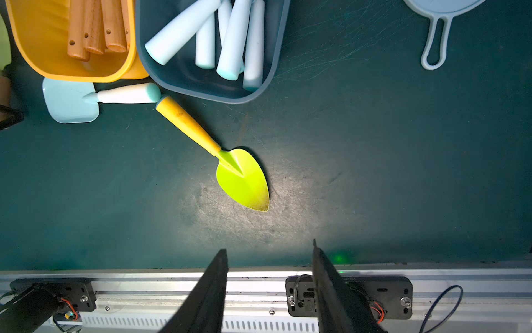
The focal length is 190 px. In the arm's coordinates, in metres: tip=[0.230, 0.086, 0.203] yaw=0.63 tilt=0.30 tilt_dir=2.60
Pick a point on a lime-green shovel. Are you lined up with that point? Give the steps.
Lime-green shovel: at (241, 178)
Going straight down, the gripper lands at: (285, 167)
Gap right in the picture ≈ -0.068 m
Gap up in the picture ≈ -0.019 m
Picture right, in the arm's axes = (cos(yaw), sin(yaw)) = (cos(0.63), sin(0.63)) = (0.808, 0.589)
Picture up, in the arm's axes = (-sin(yaw), cos(yaw)) = (-0.589, 0.808)
Move = gap right · picture right + gap up · picture up = -0.068 · (0.808, 0.589) + (-0.019) · (-0.589, 0.808) = (-0.044, -0.055) m
Goal = tip + move = (0.230, 0.086) + (-0.044, -0.055) = (0.186, 0.031) m
Length of the move = √((-0.044)² + (-0.055)²) = 0.070 m
Lined up (within 0.02 m)? 0.070 ≥ 0.02, so no
